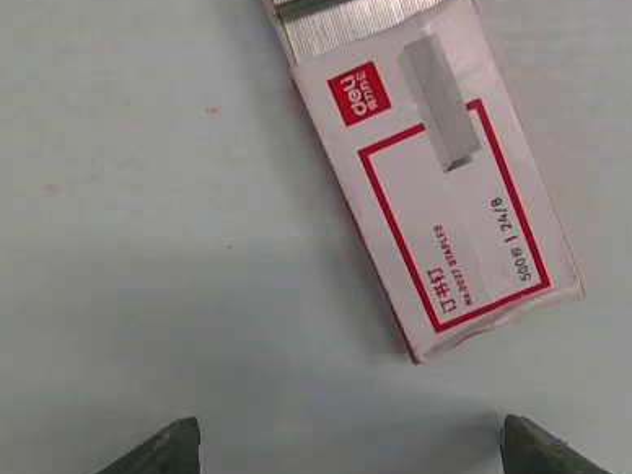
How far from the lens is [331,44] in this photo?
12.6cm

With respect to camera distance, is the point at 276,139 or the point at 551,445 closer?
the point at 551,445

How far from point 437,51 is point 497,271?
47 millimetres

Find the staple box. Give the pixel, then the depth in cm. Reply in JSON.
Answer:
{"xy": [458, 196], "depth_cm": 13.0}

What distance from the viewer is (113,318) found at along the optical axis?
155 mm

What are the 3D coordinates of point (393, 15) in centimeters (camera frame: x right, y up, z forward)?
(1.5, 4.3, 12.4)

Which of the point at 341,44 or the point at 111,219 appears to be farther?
the point at 111,219

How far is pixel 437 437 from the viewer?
0.155 metres

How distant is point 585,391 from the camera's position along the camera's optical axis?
150 millimetres

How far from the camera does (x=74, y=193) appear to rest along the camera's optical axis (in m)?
0.148

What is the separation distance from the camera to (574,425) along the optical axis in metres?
0.152

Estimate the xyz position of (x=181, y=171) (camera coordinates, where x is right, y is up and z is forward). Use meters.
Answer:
(-0.030, 0.014, 0.145)

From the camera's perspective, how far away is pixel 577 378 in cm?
14.9

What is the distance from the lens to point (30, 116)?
145 millimetres

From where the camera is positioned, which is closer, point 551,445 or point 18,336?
point 551,445

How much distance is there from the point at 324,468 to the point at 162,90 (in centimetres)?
9.9

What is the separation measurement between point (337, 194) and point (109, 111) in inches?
2.09

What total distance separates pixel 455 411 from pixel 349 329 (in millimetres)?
34
